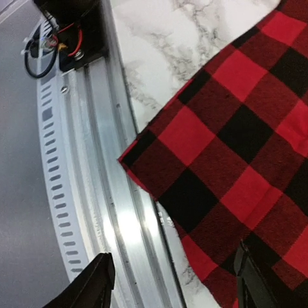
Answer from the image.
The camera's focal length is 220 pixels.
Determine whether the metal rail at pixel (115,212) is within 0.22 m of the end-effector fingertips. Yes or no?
Yes.
